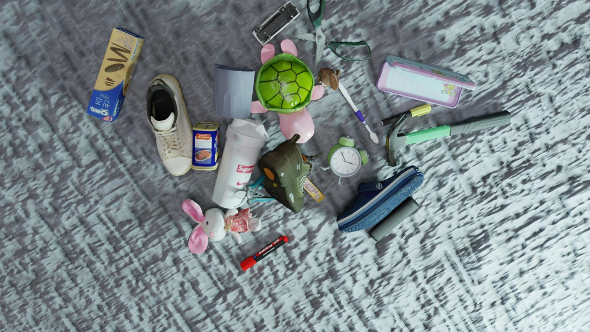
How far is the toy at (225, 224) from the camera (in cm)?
106.1
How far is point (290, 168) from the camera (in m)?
0.958
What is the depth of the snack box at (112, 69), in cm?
95.3
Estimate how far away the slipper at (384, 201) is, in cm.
107.0
